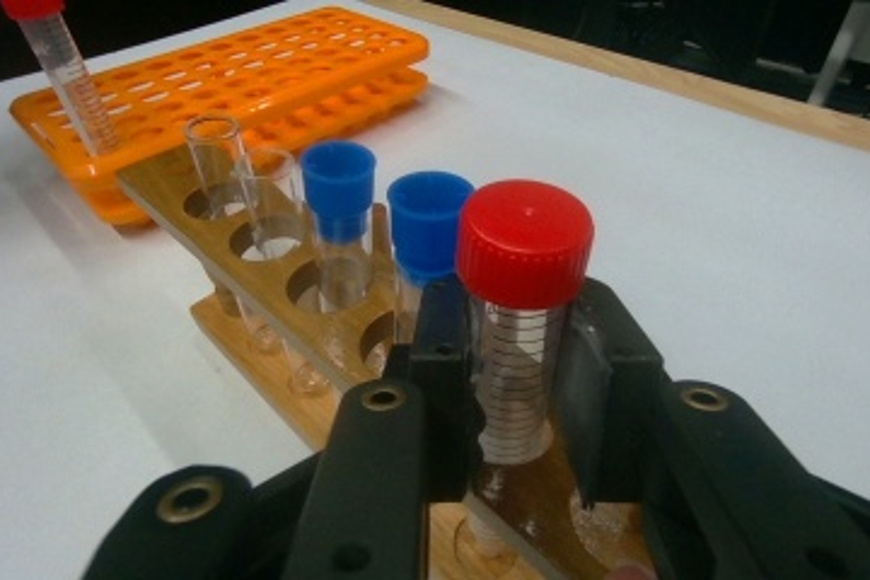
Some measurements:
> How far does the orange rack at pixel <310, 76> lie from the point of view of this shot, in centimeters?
~33.1 centimeters
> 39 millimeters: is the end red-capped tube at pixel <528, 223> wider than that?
no
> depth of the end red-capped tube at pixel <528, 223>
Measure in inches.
~2.6 inches
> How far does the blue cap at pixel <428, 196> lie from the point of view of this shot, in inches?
~3.3 inches
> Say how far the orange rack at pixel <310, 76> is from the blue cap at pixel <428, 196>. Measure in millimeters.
~289 millimeters
